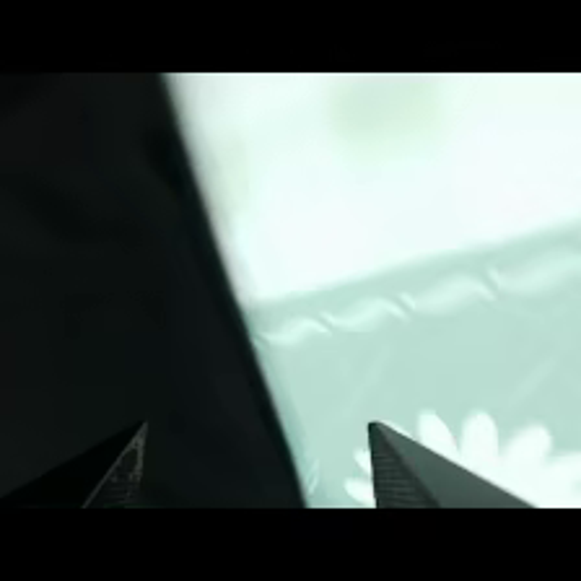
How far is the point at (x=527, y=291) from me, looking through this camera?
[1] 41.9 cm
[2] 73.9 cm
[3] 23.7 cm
3

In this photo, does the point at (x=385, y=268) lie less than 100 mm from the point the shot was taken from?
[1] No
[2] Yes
1

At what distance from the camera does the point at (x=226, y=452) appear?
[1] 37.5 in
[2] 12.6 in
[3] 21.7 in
2

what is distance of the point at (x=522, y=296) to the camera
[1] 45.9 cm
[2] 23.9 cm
2

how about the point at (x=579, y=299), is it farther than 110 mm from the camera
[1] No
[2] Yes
2

